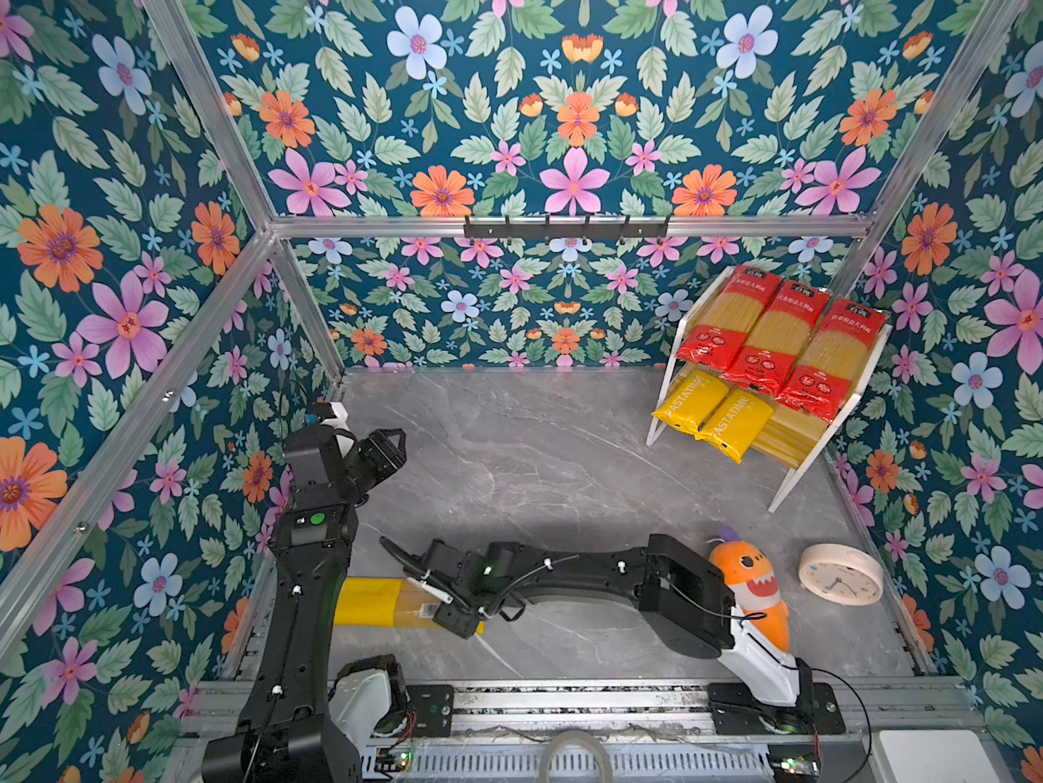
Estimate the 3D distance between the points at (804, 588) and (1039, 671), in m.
0.300
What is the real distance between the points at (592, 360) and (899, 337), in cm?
64.6
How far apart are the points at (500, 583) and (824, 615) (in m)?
0.633
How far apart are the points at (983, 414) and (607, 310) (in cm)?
70.5
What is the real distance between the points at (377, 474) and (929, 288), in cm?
98.0
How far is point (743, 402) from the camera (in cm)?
91.9
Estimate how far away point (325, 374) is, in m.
1.247
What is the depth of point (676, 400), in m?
0.928
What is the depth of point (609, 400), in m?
1.169
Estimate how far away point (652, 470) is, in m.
1.052
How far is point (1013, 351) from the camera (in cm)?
68.8
